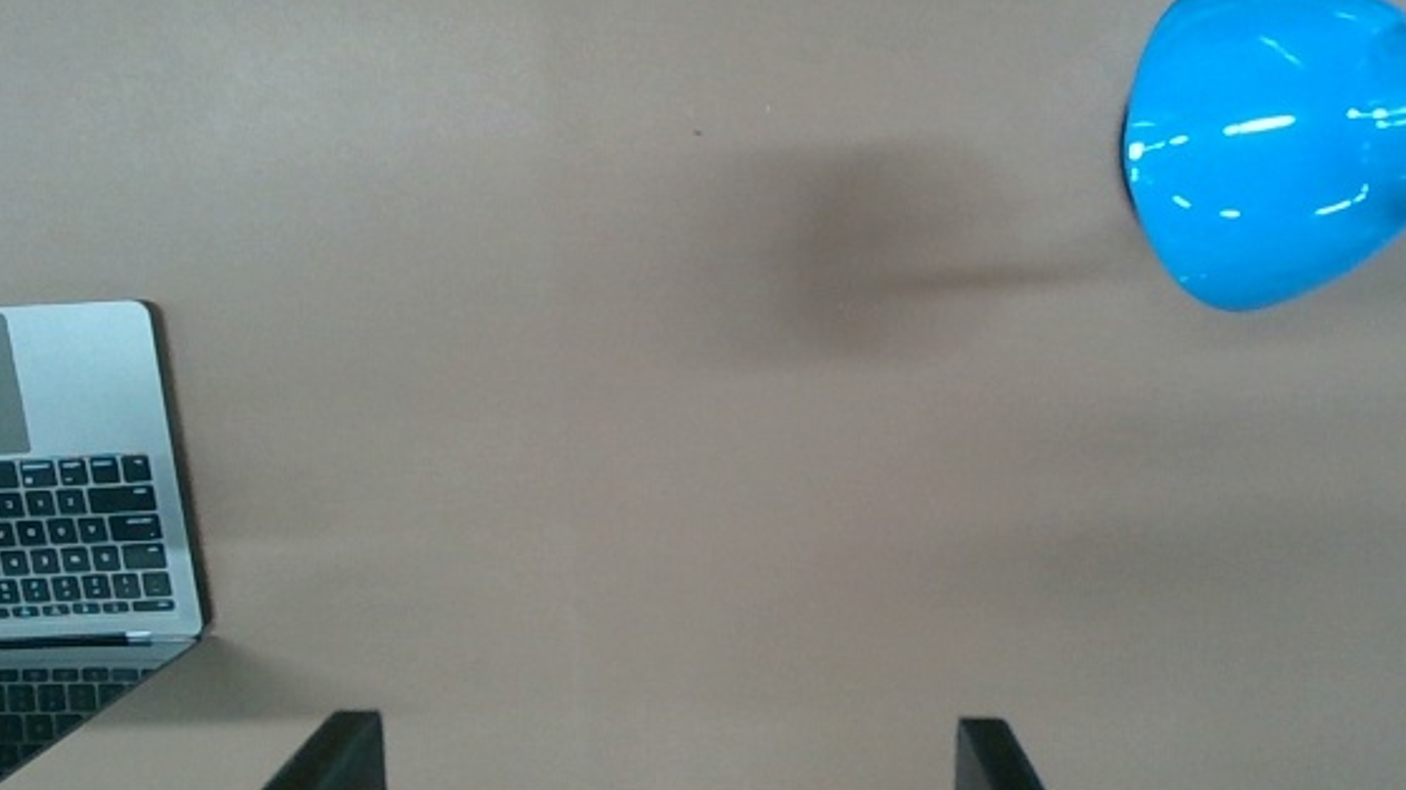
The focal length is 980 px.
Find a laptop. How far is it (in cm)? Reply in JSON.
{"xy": [69, 592], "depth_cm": 60.1}
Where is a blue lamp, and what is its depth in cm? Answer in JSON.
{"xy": [1299, 114], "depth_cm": 29.8}
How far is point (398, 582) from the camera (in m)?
0.605
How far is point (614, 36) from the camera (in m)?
0.545
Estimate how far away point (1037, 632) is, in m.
0.609
